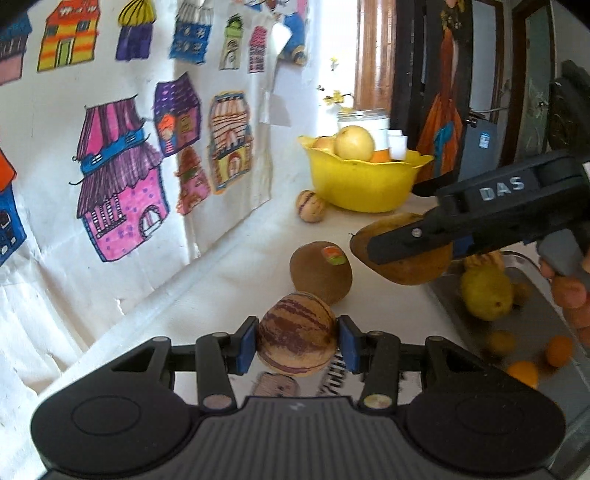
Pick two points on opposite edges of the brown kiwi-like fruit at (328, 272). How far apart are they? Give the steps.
Actual span ≈ 6.1 cm
Edge pixels: (291, 255), (351, 283)
Span in the image = sqrt((351 - 291)^2 + (283 - 255)^2) = 66 px
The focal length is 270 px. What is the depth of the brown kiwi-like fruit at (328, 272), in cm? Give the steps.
Depth = focal length * actual span / span in the image = 270 * 6.1 / 66 = 25.0 cm
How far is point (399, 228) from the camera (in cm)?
15.9
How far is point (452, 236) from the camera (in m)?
0.126
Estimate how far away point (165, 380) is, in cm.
7.2
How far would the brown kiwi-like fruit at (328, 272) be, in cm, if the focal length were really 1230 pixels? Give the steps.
Depth = focal length * actual span / span in the image = 1230 * 6.1 / 66 = 113.7 cm
